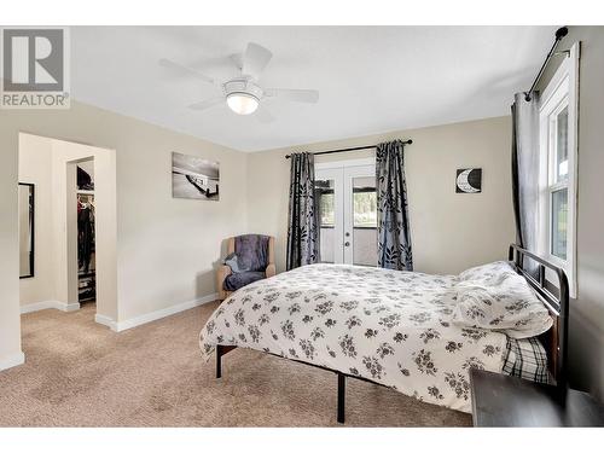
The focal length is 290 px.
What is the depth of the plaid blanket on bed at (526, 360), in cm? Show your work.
Endpoints: (502, 371), (549, 371)
Actual size ≈ 22.4 cm
Size in pixels = 549 - 502 = 47 px
Distance = focal length * actual size / size in pixels = 290 * 22.4 / 47 = 138.2 cm
